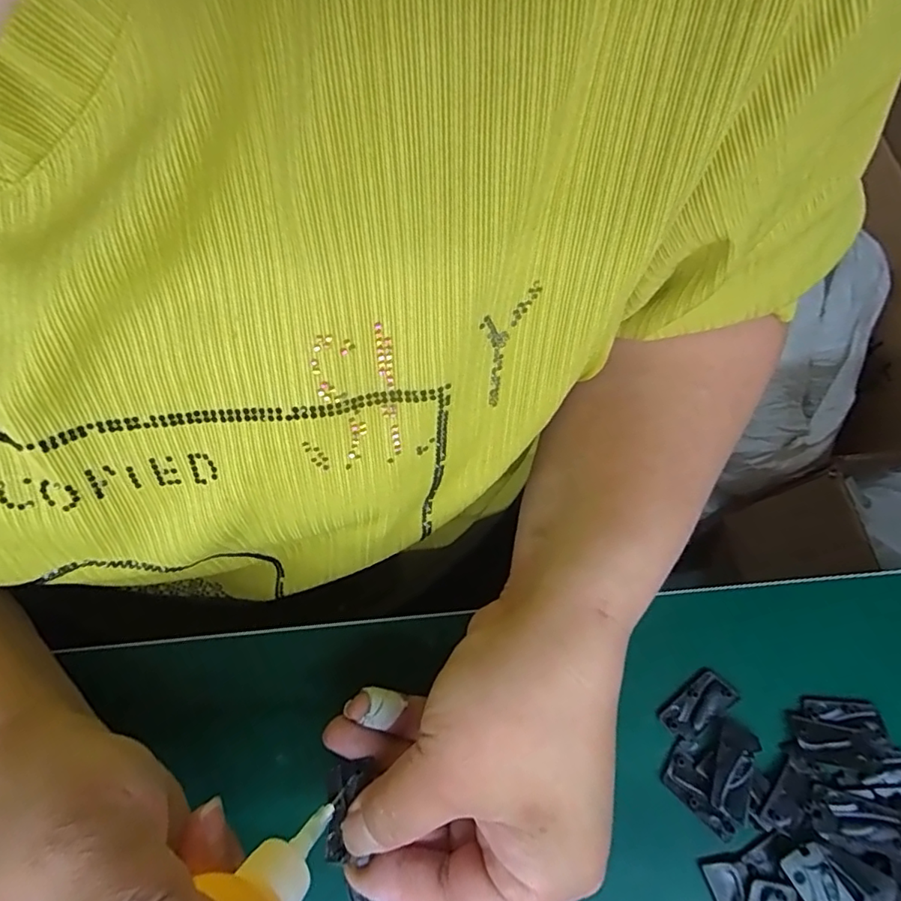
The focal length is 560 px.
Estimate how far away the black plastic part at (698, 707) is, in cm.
24.1
